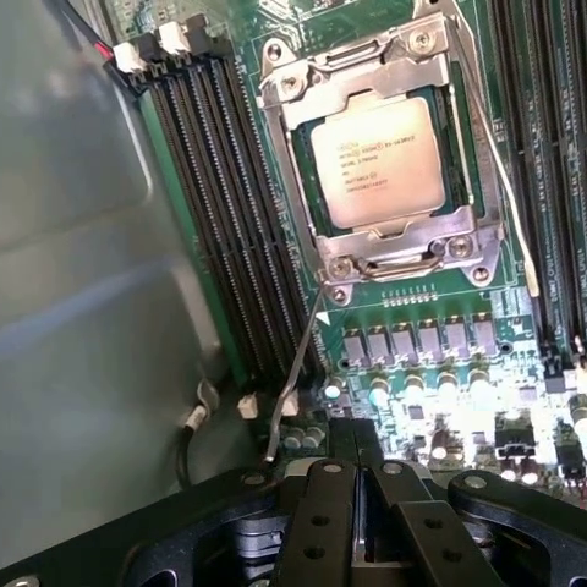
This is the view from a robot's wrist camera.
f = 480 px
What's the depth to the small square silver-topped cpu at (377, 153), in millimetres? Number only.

168

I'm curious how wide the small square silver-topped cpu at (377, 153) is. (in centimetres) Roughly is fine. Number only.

4

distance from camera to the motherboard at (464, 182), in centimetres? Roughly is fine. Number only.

17

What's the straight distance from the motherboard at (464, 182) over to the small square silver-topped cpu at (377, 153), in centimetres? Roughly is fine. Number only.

3

